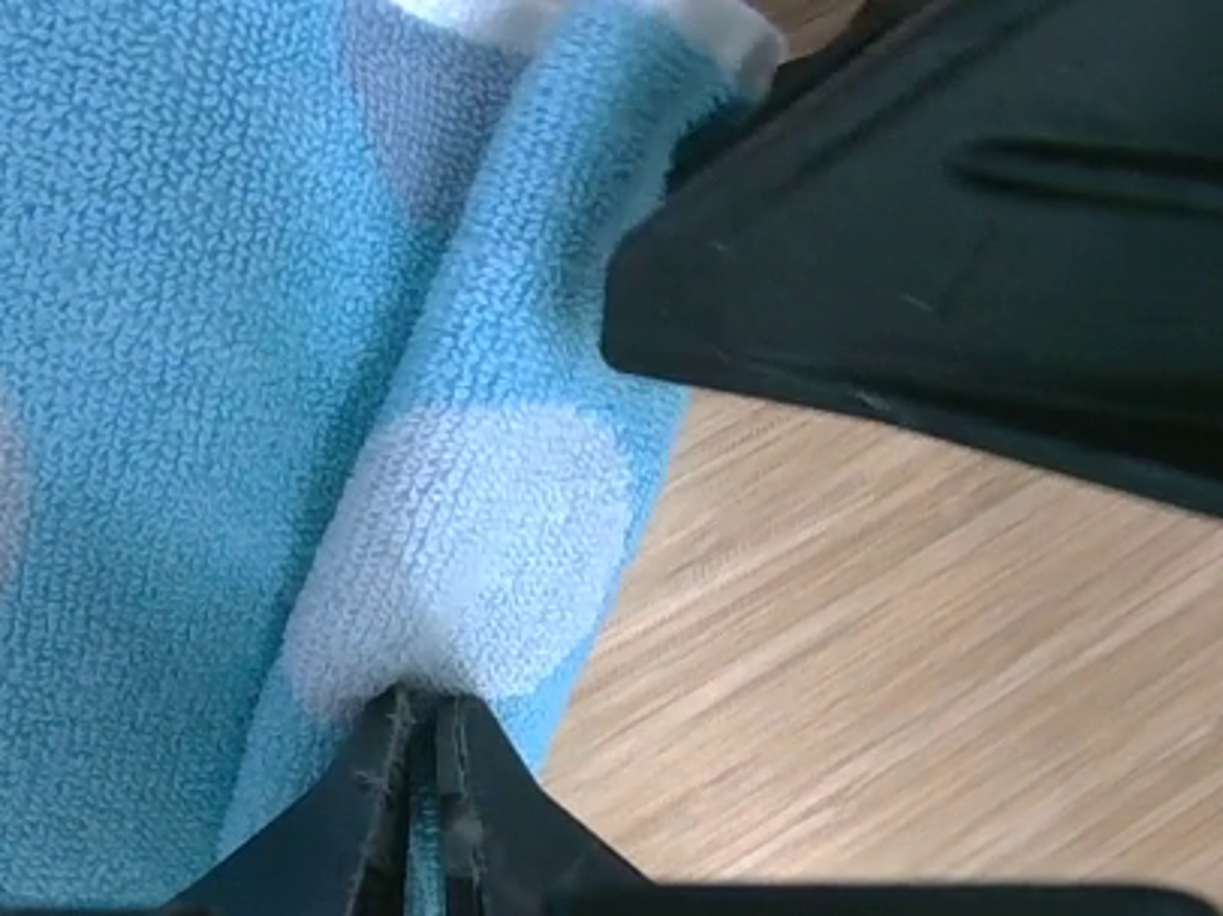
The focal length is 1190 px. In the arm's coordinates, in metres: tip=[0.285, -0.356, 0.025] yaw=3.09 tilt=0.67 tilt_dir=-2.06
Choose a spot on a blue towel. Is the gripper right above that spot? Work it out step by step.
Blue towel: pixel (46, 266)
Going straight down, the gripper lands at: (395, 677)
Offset right in the picture ≈ -0.041 m
Offset up in the picture ≈ 0.055 m
Picture right, in the arm's axes = (cos(yaw), sin(yaw)) = (cos(3.09), sin(3.09)) = (-0.999, 0.052)
Picture up, in the arm's axes = (-sin(yaw), cos(yaw)) = (-0.052, -0.999)
Move = offset right * picture right + offset up * picture up = -0.041 * (-0.999, 0.052) + 0.055 * (-0.052, -0.999) = (0.038, -0.057) m
Target = tip + move = (0.285, -0.356) + (0.038, -0.057) = (0.323, -0.413) m
Distance to move = sqrt(0.038^2 + (-0.057)^2) = 0.069 m
Lined up (within 0.02 m)? 0.069 >= 0.02, so no
